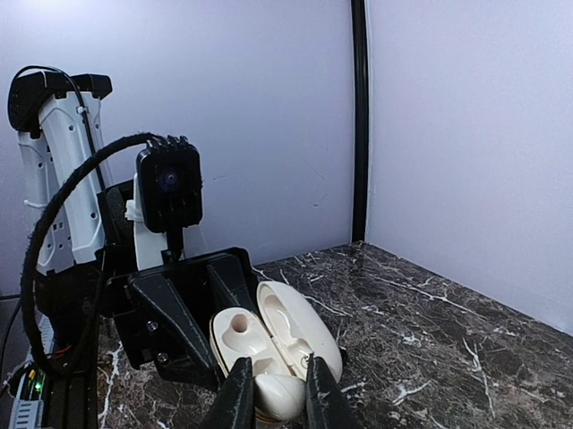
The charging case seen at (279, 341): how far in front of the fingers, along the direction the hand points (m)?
0.021 meters
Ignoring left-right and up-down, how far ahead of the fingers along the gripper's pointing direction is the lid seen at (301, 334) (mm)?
16 millimeters
